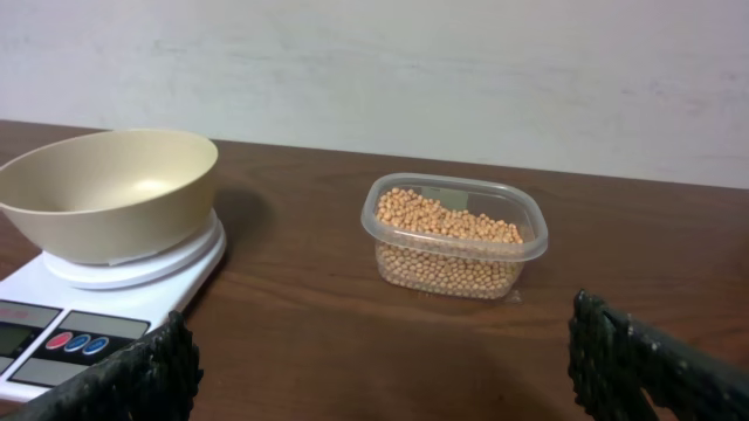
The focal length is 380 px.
Q1. Which side of the image is free of the small white digital scale at (78, 309), left or right?
A1. Right.

Q2. Say someone nudges the display straight away from the middle of the picture. Would it slide left or right?
A2. Left.

Q3. Suppose someone pokes the display so it slides right in the picture; does it go away from the centre or toward the centre of the frame?
A3. Toward the centre.

